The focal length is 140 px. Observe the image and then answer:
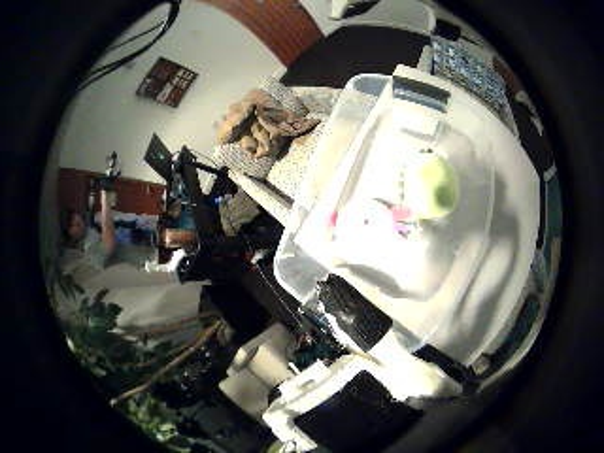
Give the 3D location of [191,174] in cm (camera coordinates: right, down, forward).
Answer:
(-74.8, -33.7, 81.0)

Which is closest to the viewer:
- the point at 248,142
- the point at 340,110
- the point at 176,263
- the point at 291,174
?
the point at 340,110

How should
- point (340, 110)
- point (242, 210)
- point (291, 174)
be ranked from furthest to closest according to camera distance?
point (242, 210), point (291, 174), point (340, 110)

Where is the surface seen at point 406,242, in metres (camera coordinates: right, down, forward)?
(0.255, 0.046, 0.286)

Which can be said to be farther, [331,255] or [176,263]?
[176,263]

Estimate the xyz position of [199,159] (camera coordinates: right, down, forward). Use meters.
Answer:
(-1.574, -1.000, 1.828)

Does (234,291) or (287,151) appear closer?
(287,151)

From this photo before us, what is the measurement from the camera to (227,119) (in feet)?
2.05

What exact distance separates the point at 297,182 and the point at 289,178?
0.07 m

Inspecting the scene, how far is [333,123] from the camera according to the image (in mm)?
215

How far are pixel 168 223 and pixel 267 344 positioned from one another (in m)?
1.12

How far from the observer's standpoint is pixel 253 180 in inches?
35.41

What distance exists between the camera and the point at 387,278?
29.5 cm

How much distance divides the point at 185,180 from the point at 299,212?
0.90 metres

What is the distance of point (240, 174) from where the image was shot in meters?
0.89

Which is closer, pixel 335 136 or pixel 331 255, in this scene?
pixel 335 136

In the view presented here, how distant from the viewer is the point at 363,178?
0.34 metres

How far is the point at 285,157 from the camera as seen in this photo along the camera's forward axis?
91.4cm

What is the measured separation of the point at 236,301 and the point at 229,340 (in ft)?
1.35

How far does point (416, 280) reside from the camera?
0.27 m

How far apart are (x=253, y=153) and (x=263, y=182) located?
0.845ft

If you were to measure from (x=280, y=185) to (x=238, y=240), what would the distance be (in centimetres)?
43.7

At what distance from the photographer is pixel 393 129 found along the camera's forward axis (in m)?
0.29
